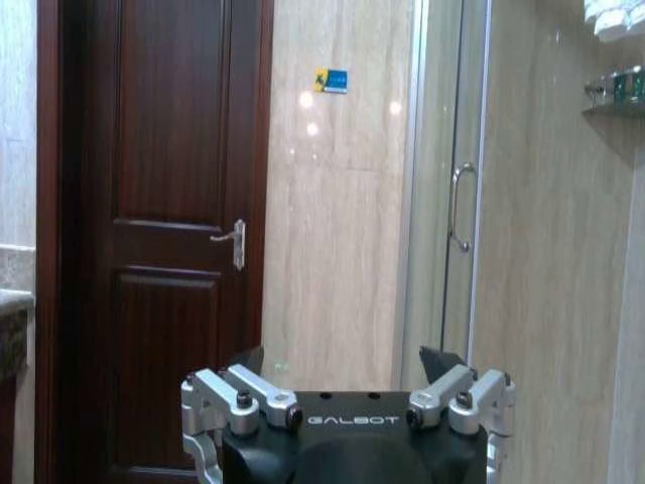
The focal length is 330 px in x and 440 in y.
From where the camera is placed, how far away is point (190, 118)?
1.305 m

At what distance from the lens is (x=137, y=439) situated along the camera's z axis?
1.352 metres

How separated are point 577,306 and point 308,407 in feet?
5.030

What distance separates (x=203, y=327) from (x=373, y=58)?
1.033 meters

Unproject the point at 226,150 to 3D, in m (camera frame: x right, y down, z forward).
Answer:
(-0.400, -0.283, 1.313)

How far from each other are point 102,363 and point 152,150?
26.70 inches

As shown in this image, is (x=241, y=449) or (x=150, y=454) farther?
(x=150, y=454)

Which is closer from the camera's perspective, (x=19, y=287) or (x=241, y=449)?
(x=241, y=449)

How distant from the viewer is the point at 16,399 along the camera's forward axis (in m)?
1.217

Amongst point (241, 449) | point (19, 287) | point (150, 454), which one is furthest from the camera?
point (150, 454)

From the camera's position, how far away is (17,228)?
47.17 inches

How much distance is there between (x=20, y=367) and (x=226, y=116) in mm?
1020

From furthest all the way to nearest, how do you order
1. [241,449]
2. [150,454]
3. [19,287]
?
[150,454]
[19,287]
[241,449]

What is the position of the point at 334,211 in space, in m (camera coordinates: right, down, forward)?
(0.028, -0.097, 1.242)

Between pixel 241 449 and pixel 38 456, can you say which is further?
pixel 38 456

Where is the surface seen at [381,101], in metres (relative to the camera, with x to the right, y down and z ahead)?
(0.206, -0.406, 1.240)

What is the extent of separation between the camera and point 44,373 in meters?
1.204

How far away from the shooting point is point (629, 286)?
3.989ft

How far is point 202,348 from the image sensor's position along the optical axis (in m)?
1.341

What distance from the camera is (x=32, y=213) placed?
1.200m

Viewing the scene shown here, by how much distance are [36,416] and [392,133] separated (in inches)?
60.47

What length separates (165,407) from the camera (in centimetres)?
135.0

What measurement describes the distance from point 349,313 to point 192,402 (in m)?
1.127
